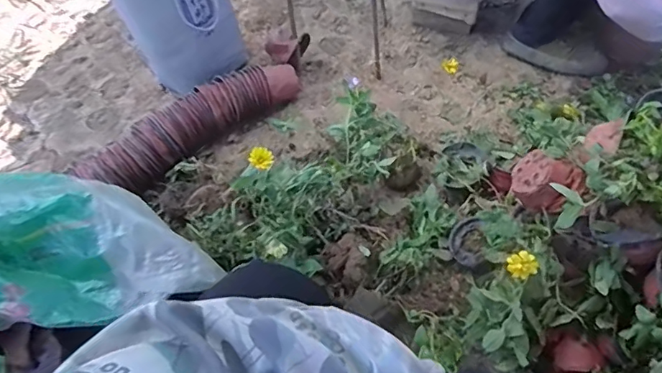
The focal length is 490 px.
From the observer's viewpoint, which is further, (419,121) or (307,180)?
(419,121)

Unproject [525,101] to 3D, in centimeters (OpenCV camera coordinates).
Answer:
(44.0, -19.2, 103.9)

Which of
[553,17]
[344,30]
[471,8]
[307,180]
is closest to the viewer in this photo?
[307,180]

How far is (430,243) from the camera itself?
0.831 m

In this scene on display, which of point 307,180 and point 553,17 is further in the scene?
point 553,17

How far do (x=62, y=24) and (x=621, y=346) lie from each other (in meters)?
1.529

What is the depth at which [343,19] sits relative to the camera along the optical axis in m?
1.326

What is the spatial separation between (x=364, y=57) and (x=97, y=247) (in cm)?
76.9

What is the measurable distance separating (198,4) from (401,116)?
1.584 feet

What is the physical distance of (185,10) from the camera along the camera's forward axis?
104.3 cm

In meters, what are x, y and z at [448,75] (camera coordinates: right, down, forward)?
(0.287, -0.269, 1.136)

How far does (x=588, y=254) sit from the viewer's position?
0.591 m

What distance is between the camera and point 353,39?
50.46 inches

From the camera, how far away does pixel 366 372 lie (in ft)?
1.218

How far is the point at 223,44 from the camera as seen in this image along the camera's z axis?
3.916ft

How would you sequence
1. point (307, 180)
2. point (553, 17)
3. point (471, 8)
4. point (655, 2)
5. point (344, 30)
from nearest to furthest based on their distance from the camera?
point (307, 180) < point (655, 2) < point (553, 17) < point (471, 8) < point (344, 30)

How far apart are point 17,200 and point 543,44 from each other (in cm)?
105.9

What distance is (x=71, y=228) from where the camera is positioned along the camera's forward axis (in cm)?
73.9

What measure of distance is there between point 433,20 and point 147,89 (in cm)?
71.8

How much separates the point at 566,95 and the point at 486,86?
0.608 ft

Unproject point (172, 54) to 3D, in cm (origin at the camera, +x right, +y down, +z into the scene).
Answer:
(-34.0, -29.4, 113.0)

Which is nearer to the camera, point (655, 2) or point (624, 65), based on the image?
point (655, 2)

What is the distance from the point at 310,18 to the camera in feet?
4.425
